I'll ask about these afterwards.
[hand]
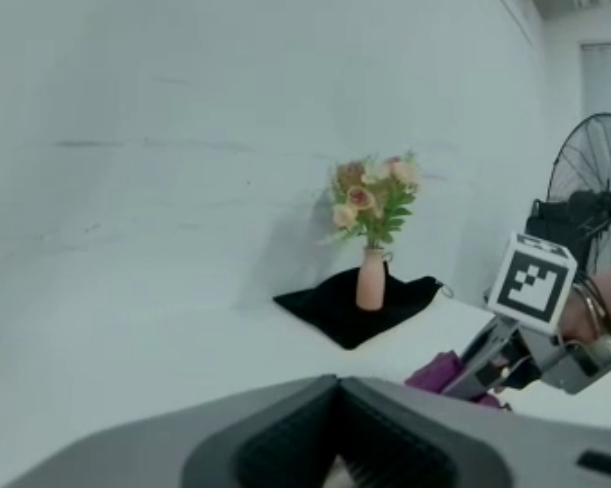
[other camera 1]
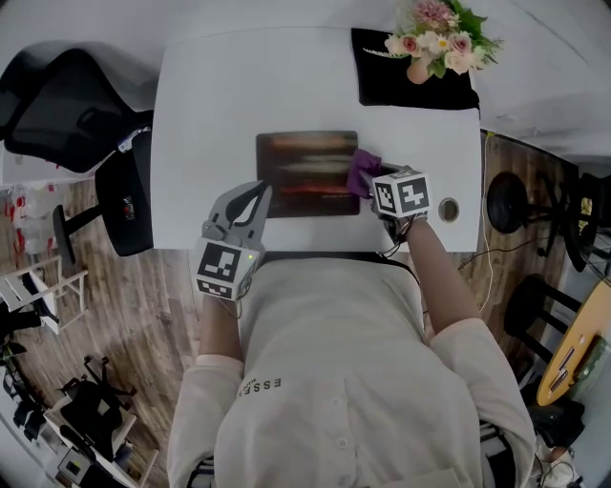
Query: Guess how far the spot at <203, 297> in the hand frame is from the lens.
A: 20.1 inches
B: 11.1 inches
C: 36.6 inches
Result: A
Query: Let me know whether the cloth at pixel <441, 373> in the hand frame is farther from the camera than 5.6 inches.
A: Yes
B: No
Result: A
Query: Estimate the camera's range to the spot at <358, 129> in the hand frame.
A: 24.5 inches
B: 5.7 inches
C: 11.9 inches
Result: A
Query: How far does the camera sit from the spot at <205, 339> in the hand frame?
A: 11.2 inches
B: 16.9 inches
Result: B
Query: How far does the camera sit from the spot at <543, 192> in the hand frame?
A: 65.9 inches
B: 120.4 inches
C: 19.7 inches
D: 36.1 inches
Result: A
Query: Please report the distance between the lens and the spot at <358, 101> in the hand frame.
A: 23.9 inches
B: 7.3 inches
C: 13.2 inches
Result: A
